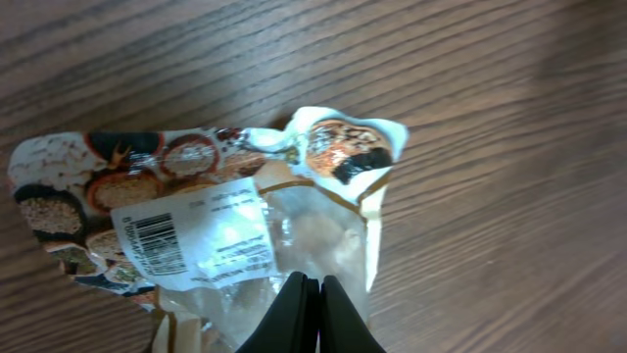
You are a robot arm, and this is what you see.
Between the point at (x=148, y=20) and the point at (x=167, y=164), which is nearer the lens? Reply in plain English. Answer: the point at (x=167, y=164)
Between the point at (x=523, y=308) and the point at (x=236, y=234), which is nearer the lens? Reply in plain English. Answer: the point at (x=236, y=234)
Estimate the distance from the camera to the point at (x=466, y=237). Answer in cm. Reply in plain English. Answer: Roughly 21.2 centimetres.
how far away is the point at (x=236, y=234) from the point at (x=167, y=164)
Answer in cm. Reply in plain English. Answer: About 3.5 centimetres, straight-line.
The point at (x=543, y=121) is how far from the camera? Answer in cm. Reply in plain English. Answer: Estimated at 21.2 centimetres.
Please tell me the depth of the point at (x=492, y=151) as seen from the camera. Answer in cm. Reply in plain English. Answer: The camera is 20.4 centimetres from the point at (x=492, y=151).
